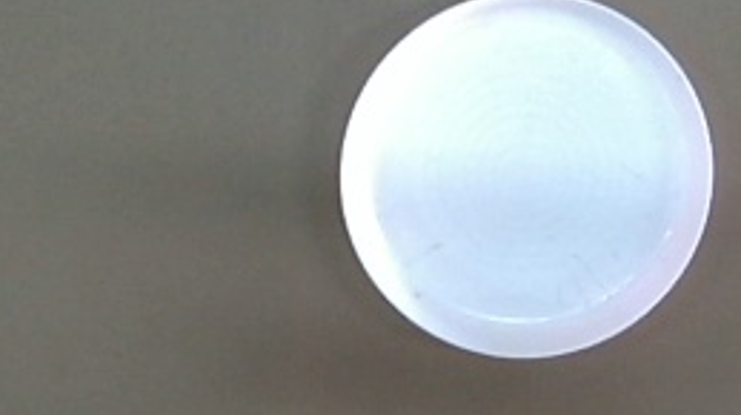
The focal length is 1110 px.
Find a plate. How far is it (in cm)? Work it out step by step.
Pixel: (530, 138)
Endpoints: (341, 174), (710, 174)
Size in the image = 710 - 341 = 369 px
Physical size ≈ 18.5 cm
Depth = focal length · physical size / size in the image = 1110 · 18.5 / 369 = 55.7 cm
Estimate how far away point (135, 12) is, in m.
0.545
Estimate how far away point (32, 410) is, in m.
0.587
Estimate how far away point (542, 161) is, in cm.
56.5
